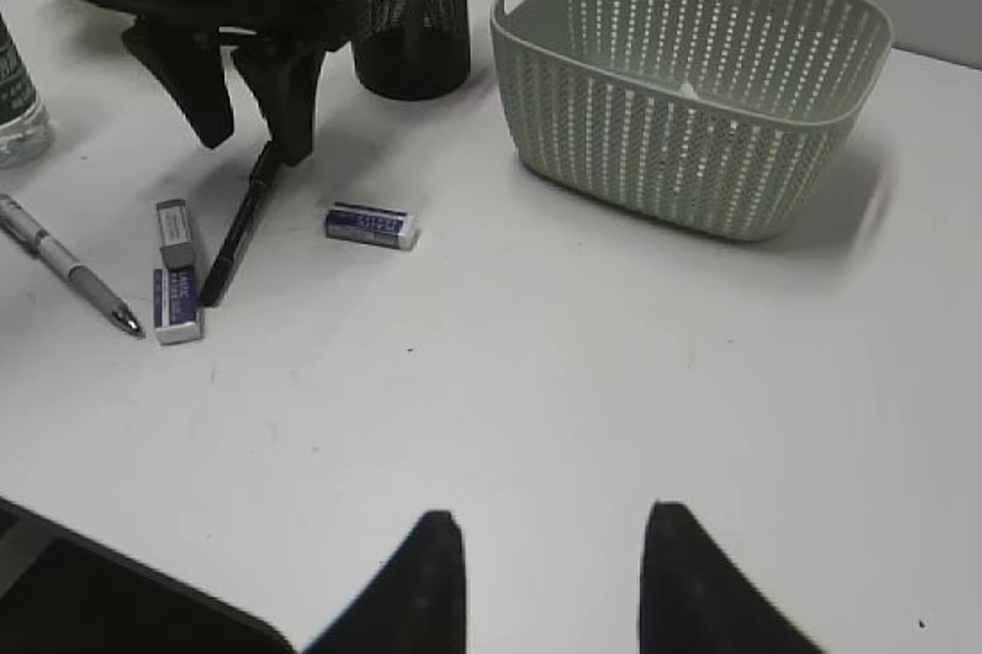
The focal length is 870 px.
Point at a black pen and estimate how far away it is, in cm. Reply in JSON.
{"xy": [268, 166], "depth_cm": 50.8}
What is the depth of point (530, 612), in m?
0.355
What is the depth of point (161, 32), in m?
0.408
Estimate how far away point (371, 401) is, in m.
0.417
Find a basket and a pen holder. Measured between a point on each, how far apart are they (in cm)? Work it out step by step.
Basket: pixel (695, 113), depth: about 43.2 cm
Pen holder: pixel (410, 41), depth: about 54.7 cm
Difference in the image plane: about 18.0 cm
Depth difference = 54.7 - 43.2 = 11.5 cm
Straight-line distance = sqrt(difference in the image plane^2 + depth difference^2) = sqrt(18.0^2 + 11.5^2) = 21.4 cm
